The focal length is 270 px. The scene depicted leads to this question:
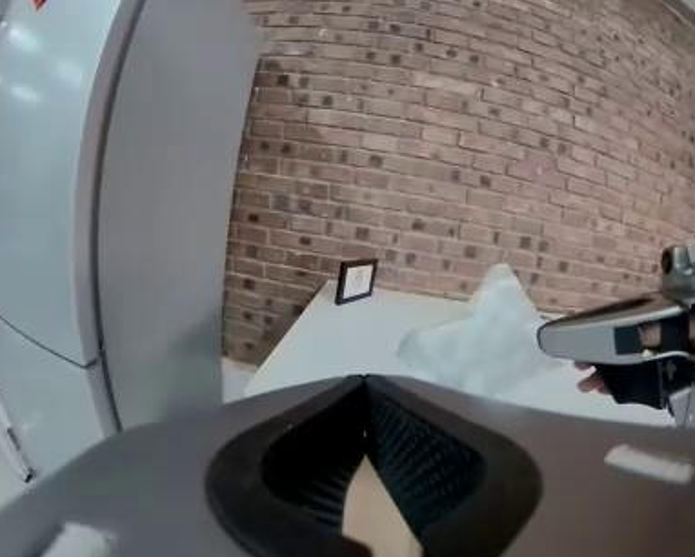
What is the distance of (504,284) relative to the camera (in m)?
0.19

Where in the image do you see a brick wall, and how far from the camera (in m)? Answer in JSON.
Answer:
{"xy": [517, 110], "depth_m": 0.712}

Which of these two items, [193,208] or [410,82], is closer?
[193,208]

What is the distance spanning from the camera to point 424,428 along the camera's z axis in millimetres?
77

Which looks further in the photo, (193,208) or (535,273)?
(535,273)

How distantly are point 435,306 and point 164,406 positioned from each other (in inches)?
31.09

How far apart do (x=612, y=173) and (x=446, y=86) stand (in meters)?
0.73

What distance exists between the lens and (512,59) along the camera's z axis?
66.6 centimetres

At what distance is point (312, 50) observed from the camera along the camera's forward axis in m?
0.72

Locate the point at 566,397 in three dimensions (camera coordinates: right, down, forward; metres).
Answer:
(0.381, 0.223, 0.389)

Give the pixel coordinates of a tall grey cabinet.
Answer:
(97, 144)

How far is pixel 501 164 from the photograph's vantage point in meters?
0.77

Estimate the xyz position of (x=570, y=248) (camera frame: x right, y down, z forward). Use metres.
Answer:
(0.802, -0.090, 0.809)

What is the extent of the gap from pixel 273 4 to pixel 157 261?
37.44 inches

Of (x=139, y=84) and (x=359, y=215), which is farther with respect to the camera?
(x=359, y=215)

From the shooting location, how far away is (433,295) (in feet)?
2.92

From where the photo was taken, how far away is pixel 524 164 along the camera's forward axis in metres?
0.76

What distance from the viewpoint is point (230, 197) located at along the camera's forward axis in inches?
31.20

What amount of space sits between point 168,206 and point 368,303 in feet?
1.76
